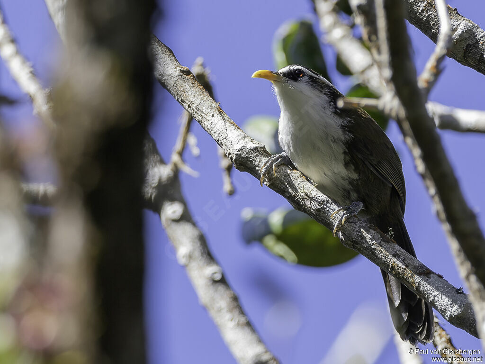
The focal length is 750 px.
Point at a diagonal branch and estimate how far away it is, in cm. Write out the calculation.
Location: (307, 194)
Edge pixels: (152, 50), (474, 329)
Size in the image = √((474 − 152)² + (329 − 50)²) = 426 px
True size ≈ 22.5 cm
Distance = focal length × true size / size in the image = 750 × 22.5 / 426 = 39.6 cm
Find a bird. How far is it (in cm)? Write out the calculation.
Location: (347, 173)
Edge pixels: (289, 66), (432, 338)
Size in the image = √((432 − 289)² + (338 − 66)²) = 307 px
True size ≈ 20.1 cm
Distance = focal length × true size / size in the image = 750 × 20.1 / 307 = 49.1 cm
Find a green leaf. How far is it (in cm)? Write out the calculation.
Location: (297, 239)
Edge pixels: (244, 219), (353, 257)
Size in the image = √((353 − 244)² + (257 − 219)²) = 115 px
True size ≈ 7.6 cm
Distance = focal length × true size / size in the image = 750 × 7.6 / 115 = 49.6 cm
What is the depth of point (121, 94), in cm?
25.0
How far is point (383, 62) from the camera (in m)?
0.298
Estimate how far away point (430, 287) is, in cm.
35.9
